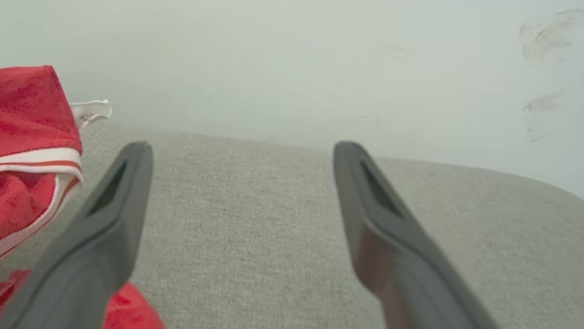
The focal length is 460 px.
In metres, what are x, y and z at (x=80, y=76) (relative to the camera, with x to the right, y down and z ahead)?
(-0.298, -0.123, 0.596)

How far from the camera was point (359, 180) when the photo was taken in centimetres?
9.3

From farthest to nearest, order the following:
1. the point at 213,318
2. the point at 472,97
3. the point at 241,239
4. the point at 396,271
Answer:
1. the point at 472,97
2. the point at 241,239
3. the point at 213,318
4. the point at 396,271

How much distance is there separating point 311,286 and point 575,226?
0.275 m

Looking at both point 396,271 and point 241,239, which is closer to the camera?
point 396,271

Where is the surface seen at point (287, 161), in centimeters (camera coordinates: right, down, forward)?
(-0.5, -0.3, 43.2)

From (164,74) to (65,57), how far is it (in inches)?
5.51

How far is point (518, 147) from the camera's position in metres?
0.670

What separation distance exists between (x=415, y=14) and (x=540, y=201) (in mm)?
263

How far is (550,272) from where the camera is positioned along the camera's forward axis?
35.2 cm

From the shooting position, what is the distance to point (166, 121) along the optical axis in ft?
2.074

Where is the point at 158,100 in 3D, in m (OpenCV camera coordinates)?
(-0.189, -0.091, 0.617)

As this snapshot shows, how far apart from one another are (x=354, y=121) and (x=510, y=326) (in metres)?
0.385

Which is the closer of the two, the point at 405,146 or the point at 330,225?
the point at 330,225

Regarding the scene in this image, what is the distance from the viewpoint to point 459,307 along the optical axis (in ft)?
0.230

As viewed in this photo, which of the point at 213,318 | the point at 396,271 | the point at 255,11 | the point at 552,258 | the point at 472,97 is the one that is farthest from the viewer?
the point at 472,97

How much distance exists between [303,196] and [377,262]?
0.291 metres

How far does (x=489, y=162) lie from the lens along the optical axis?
68.1cm

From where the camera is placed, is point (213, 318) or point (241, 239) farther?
point (241, 239)

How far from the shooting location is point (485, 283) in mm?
326

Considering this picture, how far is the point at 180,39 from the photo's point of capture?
0.575 metres

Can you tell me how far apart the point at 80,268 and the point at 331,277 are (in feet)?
0.776

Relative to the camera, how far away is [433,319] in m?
0.069
